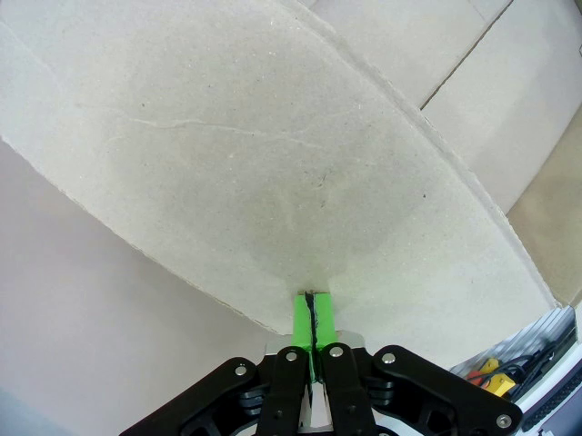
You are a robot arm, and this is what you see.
Of the two, the spot at (x=536, y=110) and the spot at (x=285, y=36), which is closest to the camera?
(A) the spot at (x=536, y=110)
(B) the spot at (x=285, y=36)
B
Distance from camera: which is greater, the spot at (x=545, y=40) or the spot at (x=291, y=60)?
(A) the spot at (x=291, y=60)
(B) the spot at (x=545, y=40)
B
camera to the spot at (x=521, y=25) distance pls
(A) 18 cm
(B) 38 cm
A
